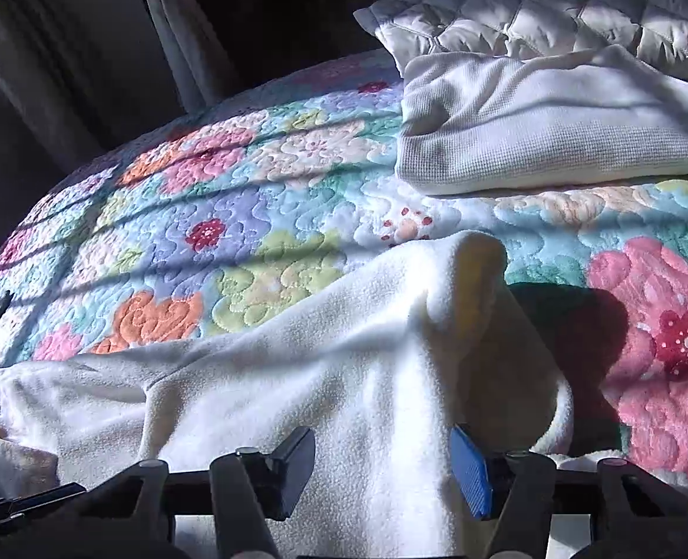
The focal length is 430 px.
Point (x=533, y=203) is it farther from camera than point (x=83, y=506)? (Y/N) Y
please estimate depth for point (x=91, y=40)
Report lengths in cm. A rough figure will do. Point (x=91, y=40) sits about 110 cm away.
Say the depth of point (x=436, y=308). Report lengths in cm. A rough figure will do. I'd estimate 21 cm.
I need the actual distance from point (x=533, y=203) to point (x=242, y=306), not the on-screen one. Report lengths in cm. A rough figure will do. The distance is about 24 cm.
In this image, is point (x=131, y=47) over 200 cm away from the camera? (Y/N) N
Guess how far point (x=297, y=174) is from the lens. Report lengths in cm. A rough figure will do. Roughly 47 cm.
i need the depth for point (x=242, y=306)
Report lengths in cm. A rough figure will do. Depth: 35 cm.
